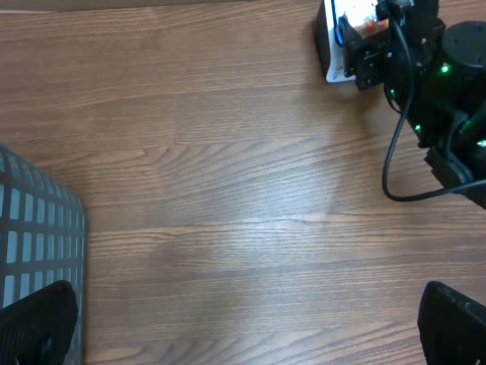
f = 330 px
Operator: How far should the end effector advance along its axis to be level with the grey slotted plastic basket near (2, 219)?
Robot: Counting only the direction the gripper points, the grey slotted plastic basket is ahead of the jaw tips by 14.8 cm.
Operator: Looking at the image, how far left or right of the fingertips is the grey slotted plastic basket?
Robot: The sideways correction needed to align the end effector with the grey slotted plastic basket is 18.9 cm to the left.
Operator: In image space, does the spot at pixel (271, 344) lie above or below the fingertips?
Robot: The spot at pixel (271, 344) appears below the fingertips in the frame.
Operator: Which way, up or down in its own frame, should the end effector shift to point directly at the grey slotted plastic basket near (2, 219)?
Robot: To aim directly at the grey slotted plastic basket near (2, 219), the end effector must shift, in its own frame, down.
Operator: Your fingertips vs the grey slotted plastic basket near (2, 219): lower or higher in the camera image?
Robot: In the camera image, the fingertips appear lower than the grey slotted plastic basket near (2, 219).
